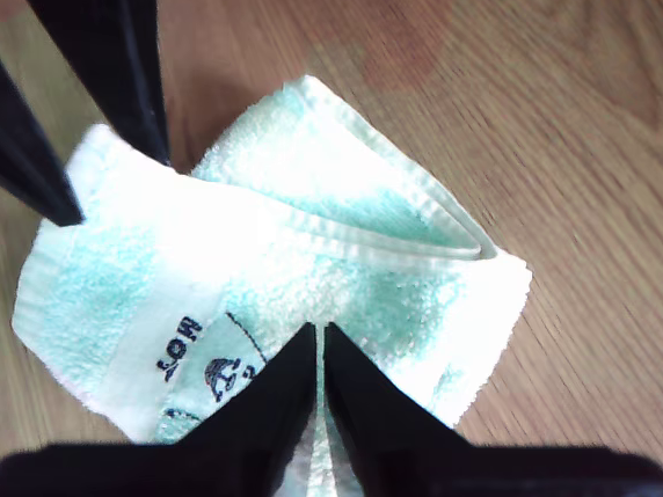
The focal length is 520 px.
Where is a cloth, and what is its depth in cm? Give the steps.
Position in the image: (155, 306)
Endpoints: (22, 272), (493, 243)
Size in the image = √((493 - 22)² + (272 - 243)²) = 472 px
Physical size ≈ 14.7 cm
Distance from the camera = focal length × physical size / size in the image = 520 × 14.7 / 472 = 16.2 cm
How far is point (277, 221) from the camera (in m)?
0.17
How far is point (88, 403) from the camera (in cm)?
16.5
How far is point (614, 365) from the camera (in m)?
0.17
